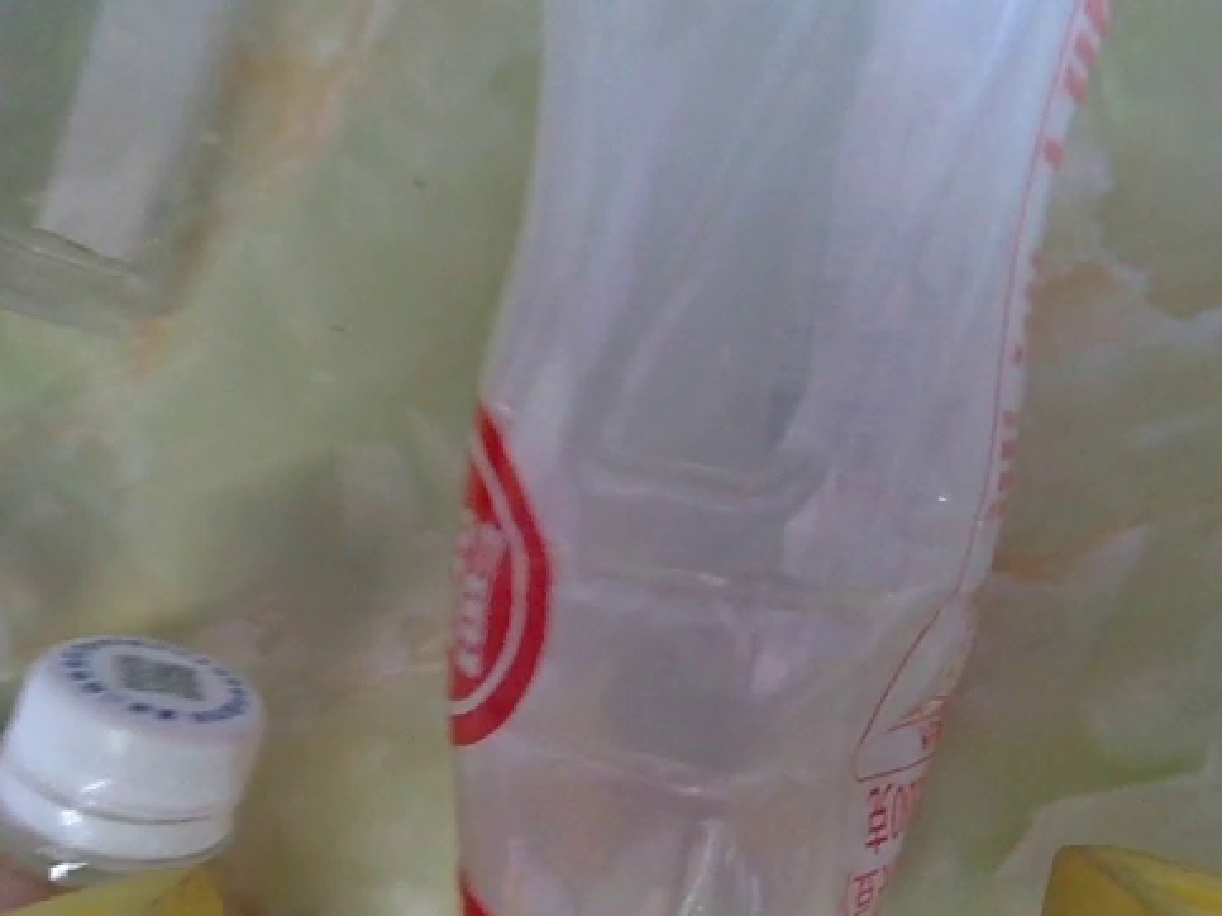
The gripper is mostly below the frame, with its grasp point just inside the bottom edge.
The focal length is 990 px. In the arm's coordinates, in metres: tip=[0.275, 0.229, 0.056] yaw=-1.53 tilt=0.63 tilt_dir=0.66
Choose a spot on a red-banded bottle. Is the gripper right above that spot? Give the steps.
Red-banded bottle: pixel (747, 497)
Where the gripper would land: (632, 909)
Gap right in the picture ≈ 0.015 m
Gap up in the picture ≈ 0.038 m
Picture right, in the arm's axes = (cos(yaw), sin(yaw)) = (cos(-1.53), sin(-1.53)) = (0.041, -0.999)
Picture up, in the arm's axes = (-sin(yaw), cos(yaw)) = (0.999, 0.041)
Move = gap right × picture right + gap up × picture up = 0.015 × (0.041, -0.999) + 0.038 × (0.999, 0.041) = (0.039, -0.013) m
Target = tip + move = (0.275, 0.229) + (0.039, -0.013) = (0.314, 0.216) m
Length of the move = √(0.039² + (-0.013)²) = 0.041 m
Lined up (within 0.02 m)? 0.041 ≥ 0.02, so no
